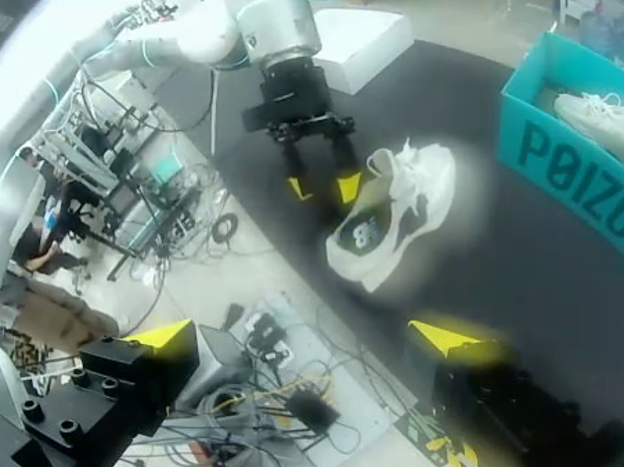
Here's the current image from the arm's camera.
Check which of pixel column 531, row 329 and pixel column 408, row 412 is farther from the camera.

pixel column 408, row 412

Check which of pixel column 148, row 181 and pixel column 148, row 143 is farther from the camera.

pixel column 148, row 143

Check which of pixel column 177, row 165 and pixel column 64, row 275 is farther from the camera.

pixel column 64, row 275

